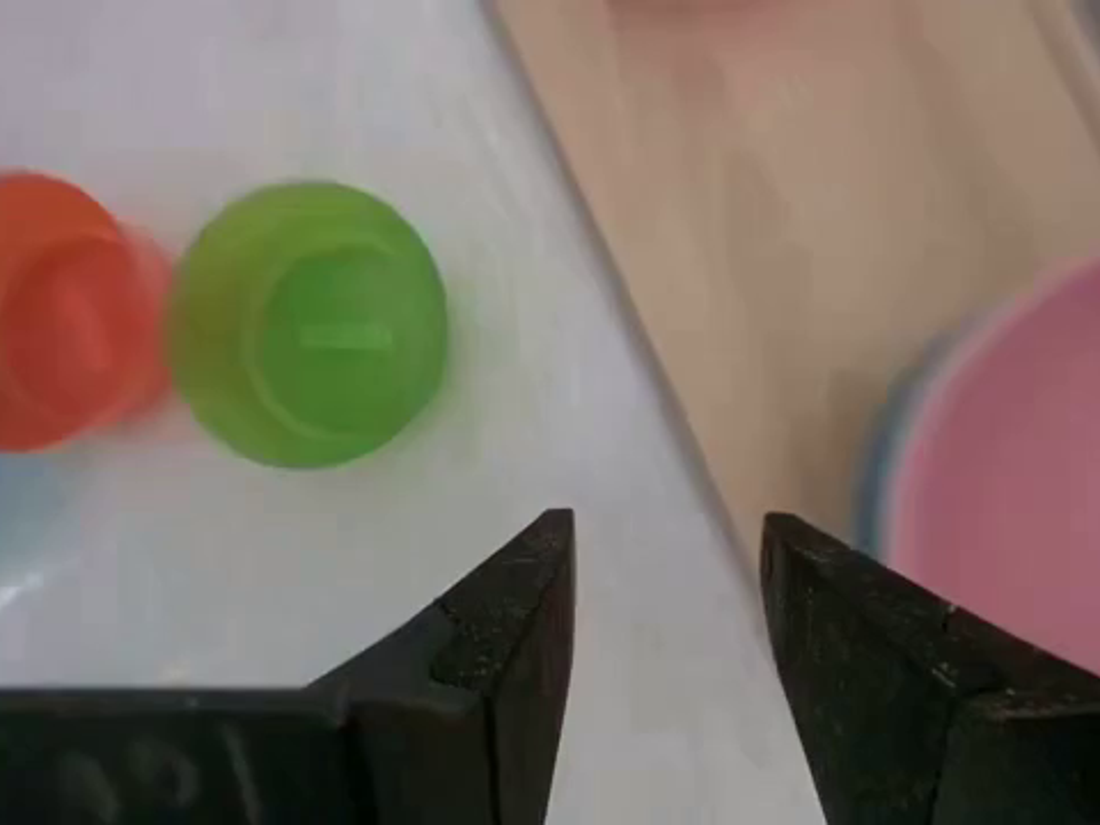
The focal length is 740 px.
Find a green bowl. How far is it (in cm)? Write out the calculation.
Location: (305, 317)
Endpoints: (307, 184), (307, 466)
Span in the image = 466 - 184 = 282 px
Actual span ≈ 13.1 cm
Depth = focal length · actual span / span in the image = 740 · 13.1 / 282 = 34.4 cm
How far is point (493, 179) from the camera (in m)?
0.35
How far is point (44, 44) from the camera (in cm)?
36.8
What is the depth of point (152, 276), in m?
0.35
